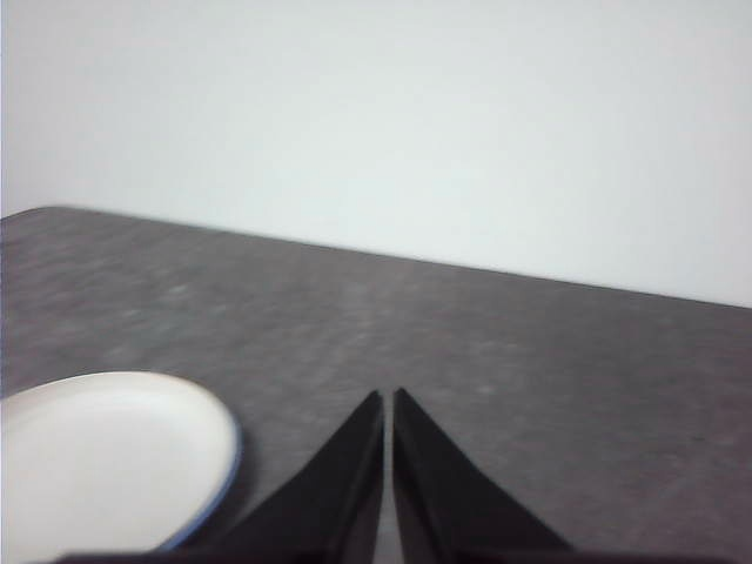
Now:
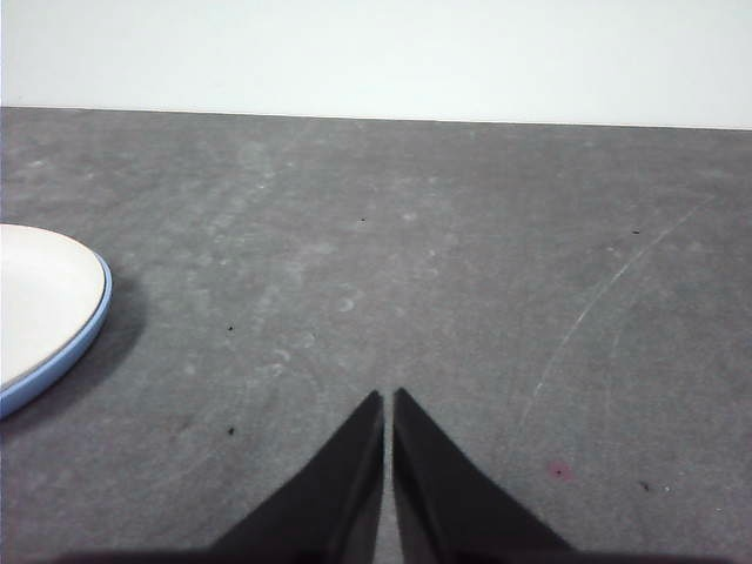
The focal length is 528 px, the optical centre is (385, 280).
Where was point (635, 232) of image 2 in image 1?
[704, 439]
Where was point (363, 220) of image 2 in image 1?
[446, 388]
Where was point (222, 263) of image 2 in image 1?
[323, 424]
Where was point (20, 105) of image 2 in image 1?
[166, 221]
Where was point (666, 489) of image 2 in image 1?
out of view
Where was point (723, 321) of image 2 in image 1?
out of view
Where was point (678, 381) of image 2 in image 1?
out of view
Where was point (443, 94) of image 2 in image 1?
[530, 253]
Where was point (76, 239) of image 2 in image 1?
[207, 384]
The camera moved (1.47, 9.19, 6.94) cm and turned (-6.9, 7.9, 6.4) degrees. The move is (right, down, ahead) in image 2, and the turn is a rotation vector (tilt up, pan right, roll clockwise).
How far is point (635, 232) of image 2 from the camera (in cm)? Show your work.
In image 1: (704, 439)
Lens distortion: small
With the camera's turn undone = (704, 439) rotated by (6.9, -7.9, -6.4) degrees = (616, 334)
Shift in y = 334 − 232 = 102 px
Pixels from centre = 334 − 280 = 54 px
Depth = (focal length × move down − pixels from centre × move ahead) ÷ shift = (528 × 9.19 − 54 × 6.94) ÷ 102 = (4852.32 − 374.76) ÷ 102 = 4477.56 ÷ 102 = 43.9 cm
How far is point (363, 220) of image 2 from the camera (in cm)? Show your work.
In image 1: (446, 388)
Lens distortion: small
With the camera's turn undone = (446, 388) rotated by (6.9, -7.9, -6.4) degrees = (380, 319)
Shift in y = 319 − 220 = 99 px
Pixels from centre = 319 − 280 = 39 px
Depth = (focal length × move down − pixels from centre × move ahead) ÷ shift = (528 × 9.19 − 39 × 6.94) ÷ 99 = (4852.32 − 270.66) ÷ 99 = 4581.66 ÷ 99 = 46.3 cm
